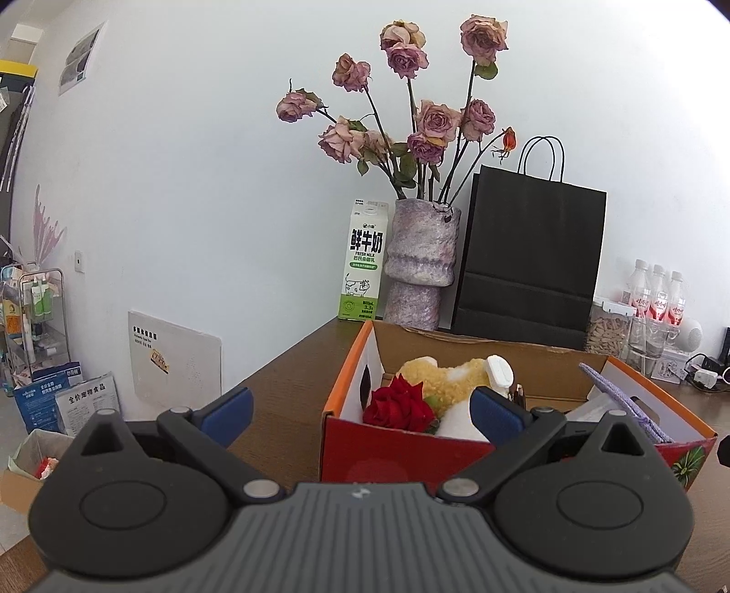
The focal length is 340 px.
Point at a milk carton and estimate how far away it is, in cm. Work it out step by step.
Pixel: (362, 262)
Endpoints: (345, 258), (383, 263)
Span in pixels = sqrt((383 - 345)**2 + (263 - 258)**2) = 38 px
True span ~ 7.1 cm
Depth = focal length * true span / span in pixels = 340 * 7.1 / 38 = 63.5 cm
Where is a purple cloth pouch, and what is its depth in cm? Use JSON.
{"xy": [631, 405], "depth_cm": 20.2}
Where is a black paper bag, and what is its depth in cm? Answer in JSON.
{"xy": [529, 255], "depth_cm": 54.9}
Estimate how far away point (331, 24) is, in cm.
64.1
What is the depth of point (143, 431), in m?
0.080
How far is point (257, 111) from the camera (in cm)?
73.3
